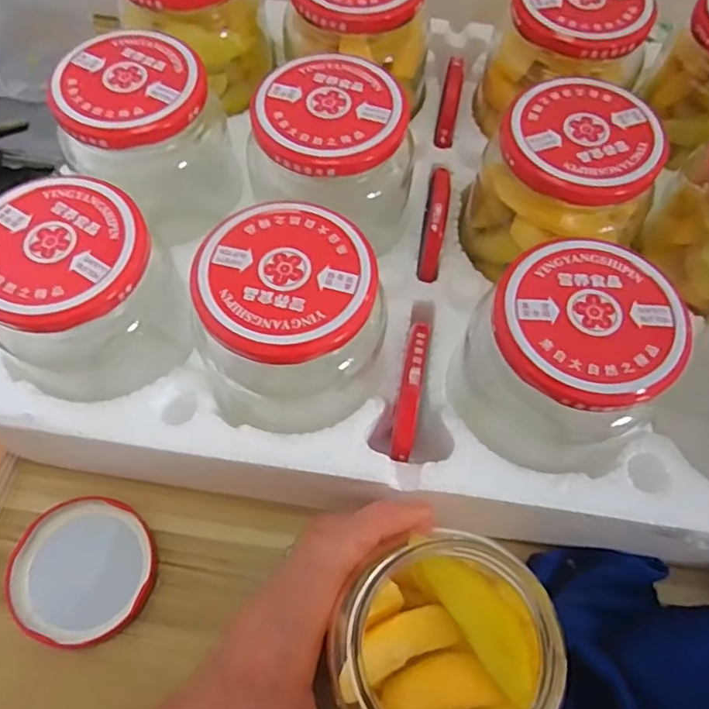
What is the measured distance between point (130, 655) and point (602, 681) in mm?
220

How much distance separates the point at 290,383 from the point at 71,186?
122 mm

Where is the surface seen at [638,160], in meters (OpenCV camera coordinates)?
(0.121, -0.083, 0.259)

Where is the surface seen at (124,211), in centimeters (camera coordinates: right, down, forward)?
(-9.3, -5.8, 24.0)

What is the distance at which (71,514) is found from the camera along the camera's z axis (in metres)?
0.310

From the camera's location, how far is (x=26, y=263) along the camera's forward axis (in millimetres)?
230

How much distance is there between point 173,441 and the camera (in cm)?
26.1

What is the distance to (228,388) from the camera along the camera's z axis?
270mm

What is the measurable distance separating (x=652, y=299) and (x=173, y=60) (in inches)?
9.27

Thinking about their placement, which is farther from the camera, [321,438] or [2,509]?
[2,509]

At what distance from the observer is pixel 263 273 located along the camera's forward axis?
228mm

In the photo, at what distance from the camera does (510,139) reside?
26.6cm

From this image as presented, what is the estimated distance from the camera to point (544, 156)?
26.0 cm

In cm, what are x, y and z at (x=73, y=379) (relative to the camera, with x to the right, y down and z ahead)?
(-12.6, 1.1, 26.4)

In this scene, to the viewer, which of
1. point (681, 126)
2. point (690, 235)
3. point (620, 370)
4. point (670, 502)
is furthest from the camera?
point (681, 126)

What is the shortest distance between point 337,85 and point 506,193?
0.305ft

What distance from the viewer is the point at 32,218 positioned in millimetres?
238

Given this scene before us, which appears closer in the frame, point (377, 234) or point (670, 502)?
point (670, 502)

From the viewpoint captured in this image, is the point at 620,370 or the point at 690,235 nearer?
the point at 620,370

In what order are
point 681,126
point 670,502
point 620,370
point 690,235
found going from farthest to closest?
1. point 681,126
2. point 690,235
3. point 670,502
4. point 620,370

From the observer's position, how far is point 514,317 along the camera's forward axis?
0.722 feet

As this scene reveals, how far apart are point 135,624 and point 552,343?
23.8cm
